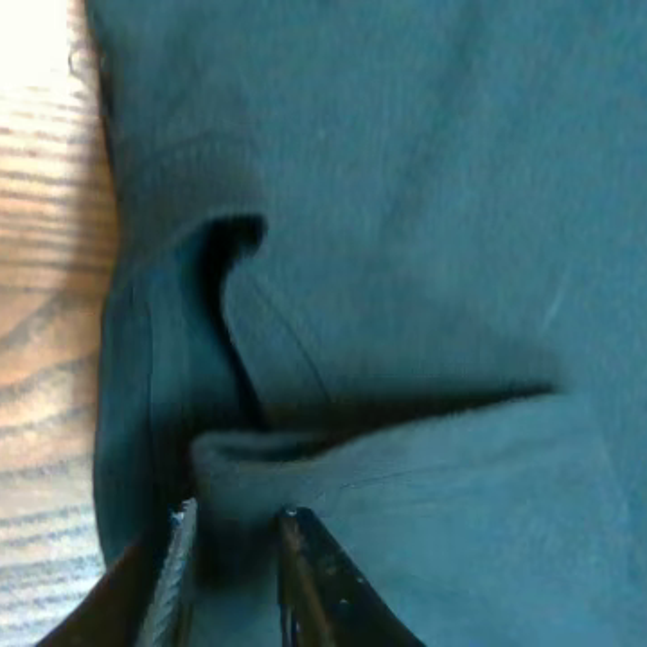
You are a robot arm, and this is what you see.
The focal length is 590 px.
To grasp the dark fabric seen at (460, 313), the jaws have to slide right.
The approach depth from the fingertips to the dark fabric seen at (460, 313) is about 3 in.
